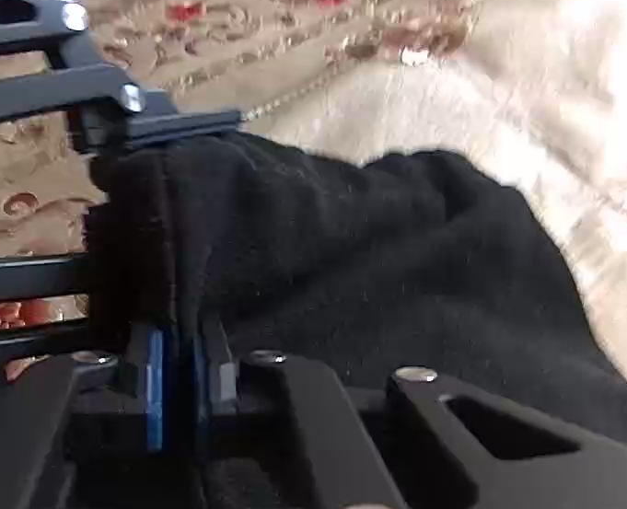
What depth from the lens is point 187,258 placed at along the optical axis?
128mm

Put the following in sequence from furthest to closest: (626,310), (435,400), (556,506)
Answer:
(626,310), (435,400), (556,506)

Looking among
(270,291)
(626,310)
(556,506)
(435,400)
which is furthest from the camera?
(626,310)

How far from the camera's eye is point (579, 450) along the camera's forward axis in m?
0.07

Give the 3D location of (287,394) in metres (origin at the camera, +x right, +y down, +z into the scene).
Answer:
(-0.003, 0.018, 0.088)

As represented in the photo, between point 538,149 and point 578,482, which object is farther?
point 538,149

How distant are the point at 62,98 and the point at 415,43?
0.888 ft

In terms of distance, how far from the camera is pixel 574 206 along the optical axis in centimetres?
30.1

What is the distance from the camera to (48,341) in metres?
0.14

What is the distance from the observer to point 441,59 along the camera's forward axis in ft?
1.20

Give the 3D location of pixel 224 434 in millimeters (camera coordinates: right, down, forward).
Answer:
(-11, 25, 91)

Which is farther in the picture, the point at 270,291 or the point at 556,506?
the point at 270,291

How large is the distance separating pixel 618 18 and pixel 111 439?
39.7cm

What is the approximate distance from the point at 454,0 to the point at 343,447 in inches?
14.88

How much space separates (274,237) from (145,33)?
0.31 metres

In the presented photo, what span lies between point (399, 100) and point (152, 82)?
14.4 cm

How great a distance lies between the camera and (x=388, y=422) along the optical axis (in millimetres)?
89

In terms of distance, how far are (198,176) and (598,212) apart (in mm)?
226

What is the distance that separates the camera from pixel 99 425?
0.09 m

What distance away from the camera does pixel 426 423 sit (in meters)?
0.08

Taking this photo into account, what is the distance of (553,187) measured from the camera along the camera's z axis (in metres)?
0.31

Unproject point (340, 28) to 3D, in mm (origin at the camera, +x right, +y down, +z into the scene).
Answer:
(19, -132, 392)
